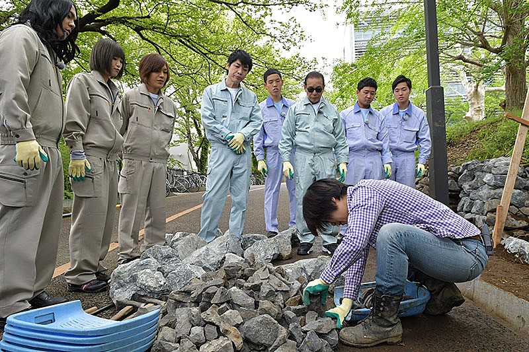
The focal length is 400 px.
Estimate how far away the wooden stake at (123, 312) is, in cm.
255.3
